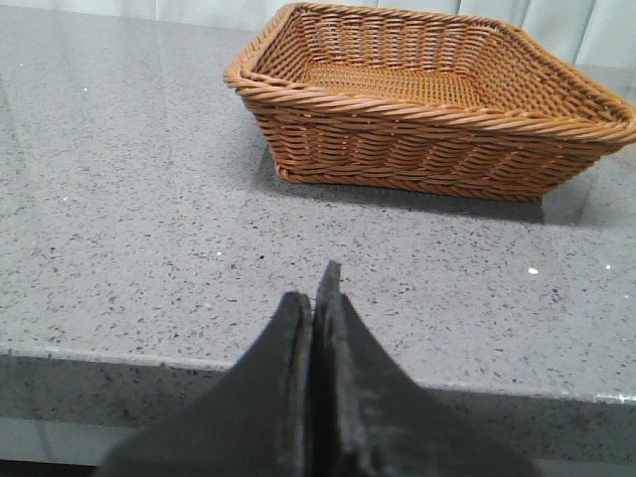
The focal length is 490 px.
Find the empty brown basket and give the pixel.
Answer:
(430,98)

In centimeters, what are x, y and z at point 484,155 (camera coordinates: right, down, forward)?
(9.3, -4.6, 27.4)

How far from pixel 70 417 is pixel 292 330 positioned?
14.6 cm

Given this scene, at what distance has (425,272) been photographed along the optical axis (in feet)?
0.80

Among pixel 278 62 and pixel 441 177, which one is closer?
pixel 441 177

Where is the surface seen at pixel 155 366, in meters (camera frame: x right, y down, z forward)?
(-0.059, 0.047, 0.183)

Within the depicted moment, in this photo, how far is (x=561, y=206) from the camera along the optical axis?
12.50 inches

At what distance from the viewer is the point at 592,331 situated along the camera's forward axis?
218 millimetres

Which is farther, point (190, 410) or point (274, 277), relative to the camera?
point (274, 277)

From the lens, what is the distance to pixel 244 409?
6.2cm

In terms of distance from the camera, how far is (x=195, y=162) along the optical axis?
325 millimetres

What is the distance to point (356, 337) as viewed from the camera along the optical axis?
0.09 metres

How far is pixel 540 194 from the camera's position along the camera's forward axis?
30.9 cm

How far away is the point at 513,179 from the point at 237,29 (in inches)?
21.68

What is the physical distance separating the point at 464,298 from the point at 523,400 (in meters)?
0.06

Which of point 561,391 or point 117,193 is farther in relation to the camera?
point 117,193

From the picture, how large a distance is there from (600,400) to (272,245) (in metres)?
0.15

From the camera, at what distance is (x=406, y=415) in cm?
6.2
